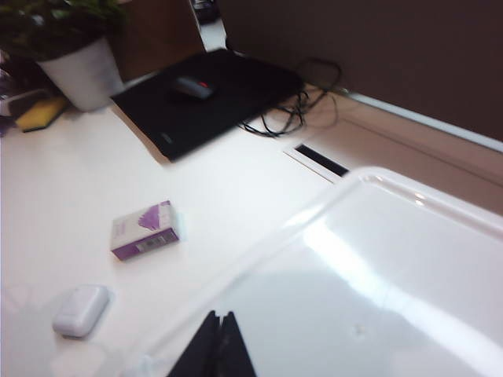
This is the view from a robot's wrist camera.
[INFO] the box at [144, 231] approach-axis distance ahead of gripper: 27.0cm
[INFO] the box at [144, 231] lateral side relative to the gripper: left
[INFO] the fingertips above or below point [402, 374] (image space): above
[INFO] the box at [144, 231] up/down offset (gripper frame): down by 18.5cm
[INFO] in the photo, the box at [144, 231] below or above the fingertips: above
